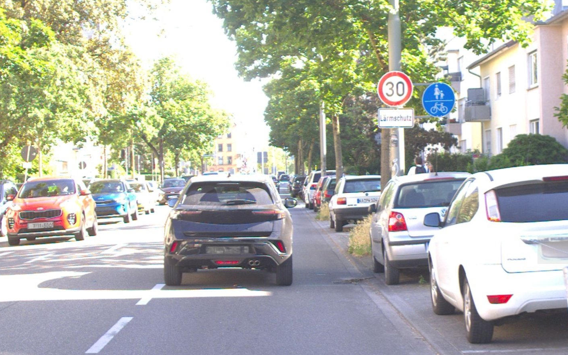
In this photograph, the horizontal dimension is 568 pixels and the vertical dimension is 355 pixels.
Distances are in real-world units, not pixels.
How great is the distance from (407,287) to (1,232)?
20422 mm

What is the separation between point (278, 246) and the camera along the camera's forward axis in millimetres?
17986

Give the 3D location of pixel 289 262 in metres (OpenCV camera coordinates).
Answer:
(0.07, 1.10, 17.96)

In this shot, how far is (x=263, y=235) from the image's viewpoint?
18.2m

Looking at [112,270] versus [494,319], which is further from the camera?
[112,270]

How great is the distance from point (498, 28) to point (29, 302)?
37.6ft

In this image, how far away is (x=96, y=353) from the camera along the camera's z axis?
11.7 metres

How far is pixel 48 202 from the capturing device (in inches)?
1321

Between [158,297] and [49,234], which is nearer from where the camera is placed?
[158,297]

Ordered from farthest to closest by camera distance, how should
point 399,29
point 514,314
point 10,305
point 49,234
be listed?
point 49,234 > point 399,29 > point 10,305 > point 514,314

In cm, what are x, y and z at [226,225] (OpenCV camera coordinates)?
(-75, 62, 1800)

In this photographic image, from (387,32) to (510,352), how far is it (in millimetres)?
17255

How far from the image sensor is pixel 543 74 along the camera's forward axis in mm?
63953

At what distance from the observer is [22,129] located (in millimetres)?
58888

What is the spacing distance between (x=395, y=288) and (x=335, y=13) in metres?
6.48

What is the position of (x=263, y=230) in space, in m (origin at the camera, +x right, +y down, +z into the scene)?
(-0.28, 0.69, 17.98)

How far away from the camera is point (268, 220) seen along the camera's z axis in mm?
18094

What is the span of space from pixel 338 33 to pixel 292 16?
1244 millimetres

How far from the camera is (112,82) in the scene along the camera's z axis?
58085 millimetres

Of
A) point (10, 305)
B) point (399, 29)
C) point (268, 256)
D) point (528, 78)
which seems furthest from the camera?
point (528, 78)

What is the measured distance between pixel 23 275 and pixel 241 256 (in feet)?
16.0

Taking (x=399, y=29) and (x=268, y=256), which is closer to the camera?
(x=268, y=256)

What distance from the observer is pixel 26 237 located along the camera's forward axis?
34.0 metres
